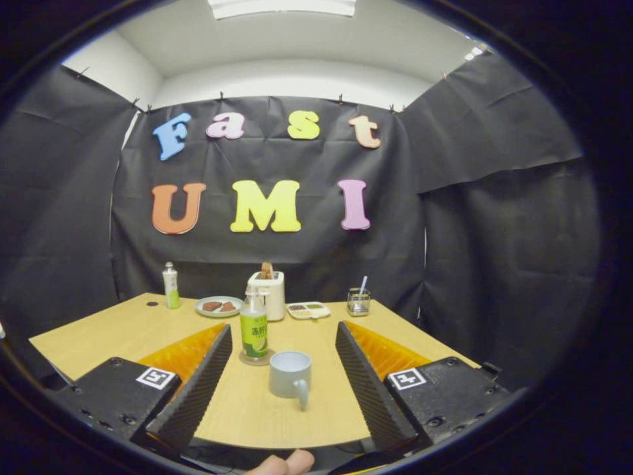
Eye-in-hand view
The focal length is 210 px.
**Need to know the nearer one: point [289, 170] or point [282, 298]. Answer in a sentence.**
Of the two, point [289, 170] and point [282, 298], the one nearest the camera is point [282, 298].

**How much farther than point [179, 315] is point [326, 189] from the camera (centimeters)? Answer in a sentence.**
The depth gap between point [179, 315] and the farther point [326, 189] is 45.6 centimetres.

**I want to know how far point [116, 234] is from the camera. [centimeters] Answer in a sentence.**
The distance from the camera to point [116, 234] is 77.3 centimetres.

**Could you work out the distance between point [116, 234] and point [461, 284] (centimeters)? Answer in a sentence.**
As the crow flies, point [116, 234] to point [461, 284] is 185.1 centimetres.

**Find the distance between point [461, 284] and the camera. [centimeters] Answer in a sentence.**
The estimated depth of point [461, 284] from the camera is 85.2 centimetres.

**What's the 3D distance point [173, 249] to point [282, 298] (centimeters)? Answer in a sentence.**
In the real scene, point [173, 249] and point [282, 298] are separated by 65.4 centimetres, point to point.

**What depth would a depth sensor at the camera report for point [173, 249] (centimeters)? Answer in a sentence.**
Point [173, 249] sits 89.5 centimetres from the camera.

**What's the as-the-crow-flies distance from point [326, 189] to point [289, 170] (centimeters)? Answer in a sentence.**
In the real scene, point [326, 189] and point [289, 170] are separated by 22.8 centimetres, point to point.

